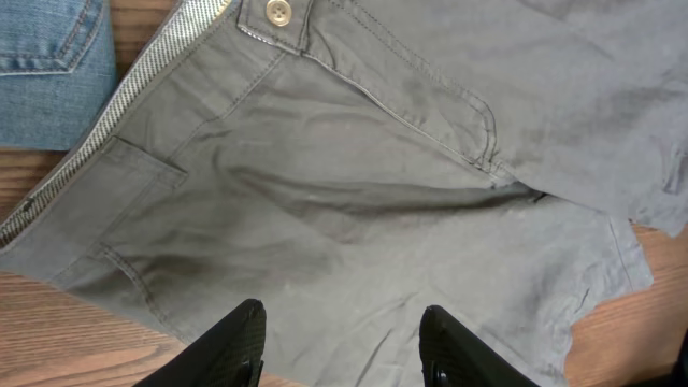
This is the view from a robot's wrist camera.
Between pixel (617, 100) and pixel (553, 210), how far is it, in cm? 11.4 centimeters.
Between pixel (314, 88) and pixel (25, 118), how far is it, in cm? 15.4 centimeters.
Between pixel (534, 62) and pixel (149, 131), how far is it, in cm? 28.6 centimeters.
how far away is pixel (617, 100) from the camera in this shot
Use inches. 12.5 inches.
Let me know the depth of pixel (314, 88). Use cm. 23.3 centimeters.
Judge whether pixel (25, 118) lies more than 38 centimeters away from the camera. No.
